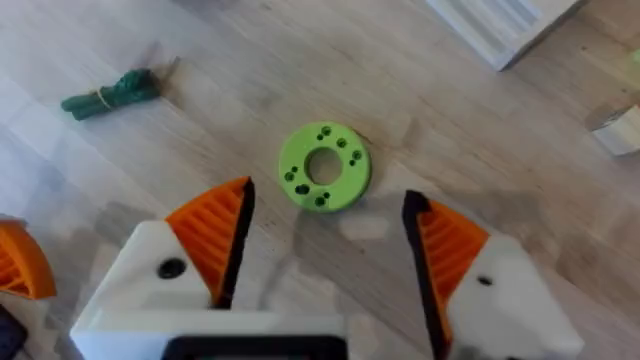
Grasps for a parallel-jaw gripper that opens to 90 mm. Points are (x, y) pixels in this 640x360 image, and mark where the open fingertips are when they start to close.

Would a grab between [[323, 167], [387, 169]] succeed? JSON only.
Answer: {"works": true}

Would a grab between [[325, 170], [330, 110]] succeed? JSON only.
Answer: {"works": true}

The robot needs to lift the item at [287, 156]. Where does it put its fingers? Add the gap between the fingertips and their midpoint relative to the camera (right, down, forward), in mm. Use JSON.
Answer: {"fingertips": [[295, 115], [330, 172]], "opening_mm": 68, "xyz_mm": [-11, -32, 368]}

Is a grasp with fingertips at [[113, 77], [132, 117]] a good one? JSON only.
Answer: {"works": true}

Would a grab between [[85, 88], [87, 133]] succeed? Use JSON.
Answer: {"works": true}

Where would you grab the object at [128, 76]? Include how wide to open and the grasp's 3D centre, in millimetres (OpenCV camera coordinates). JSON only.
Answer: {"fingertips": [[110, 82], [121, 116]], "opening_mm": 41, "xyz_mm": [-226, -82, 397]}

